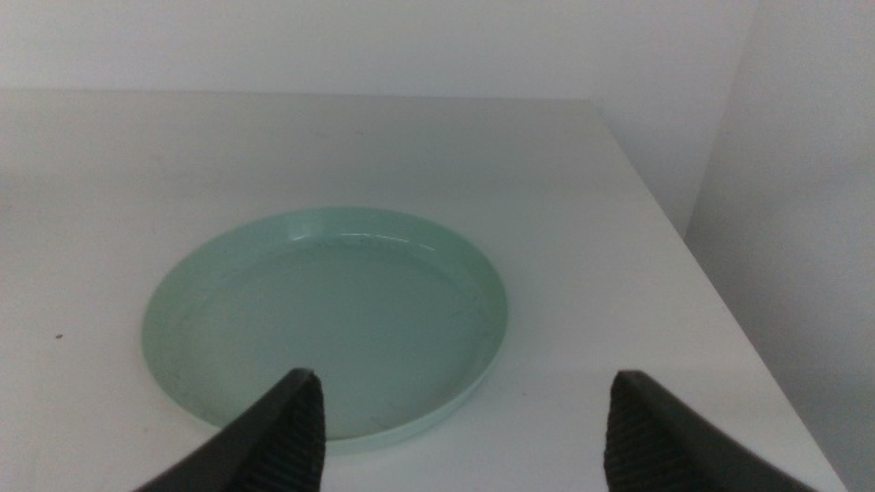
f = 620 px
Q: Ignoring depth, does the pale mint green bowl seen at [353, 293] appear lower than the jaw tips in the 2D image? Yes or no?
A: no
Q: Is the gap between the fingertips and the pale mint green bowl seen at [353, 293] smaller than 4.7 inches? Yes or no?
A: no
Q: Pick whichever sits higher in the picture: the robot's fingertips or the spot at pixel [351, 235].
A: the spot at pixel [351, 235]
